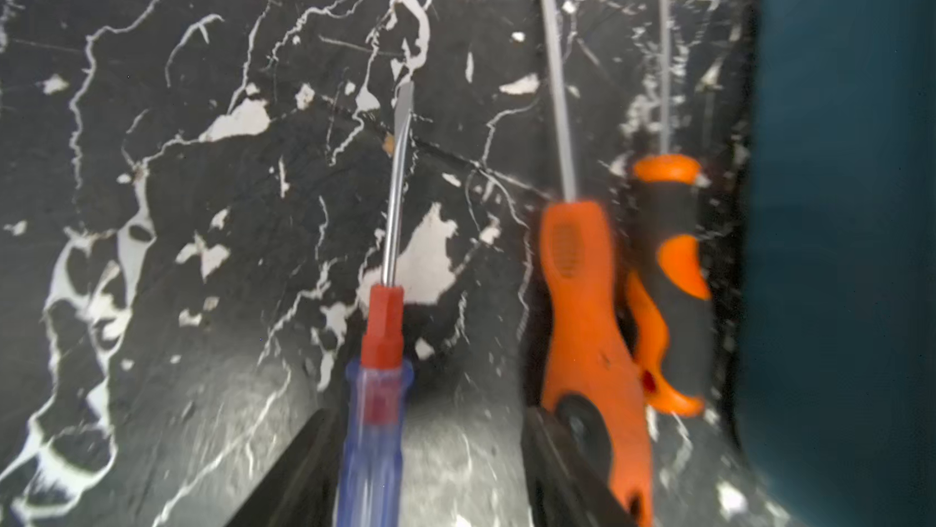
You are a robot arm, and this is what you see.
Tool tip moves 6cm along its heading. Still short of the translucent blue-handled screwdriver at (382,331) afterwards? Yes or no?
no

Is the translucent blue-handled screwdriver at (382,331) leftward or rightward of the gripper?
For the translucent blue-handled screwdriver at (382,331), it's left.

